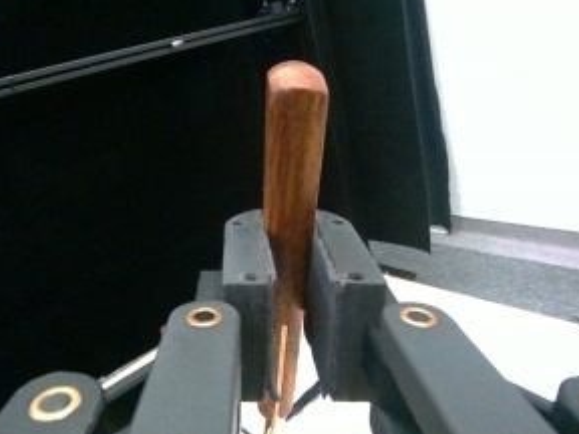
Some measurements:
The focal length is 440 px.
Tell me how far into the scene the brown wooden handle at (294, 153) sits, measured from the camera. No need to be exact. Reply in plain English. The z-distance from the camera to the brown wooden handle at (294, 153) is 9 centimetres.
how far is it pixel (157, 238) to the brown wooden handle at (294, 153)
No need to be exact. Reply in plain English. Taking depth into account, pixel (157, 238) and the brown wooden handle at (294, 153) are 131 centimetres apart.
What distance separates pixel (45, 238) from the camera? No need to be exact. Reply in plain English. The camera sees pixel (45, 238) at a depth of 111 centimetres.
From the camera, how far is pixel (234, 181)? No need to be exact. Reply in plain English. From where the picture was taken, pixel (234, 181) is about 151 centimetres away.
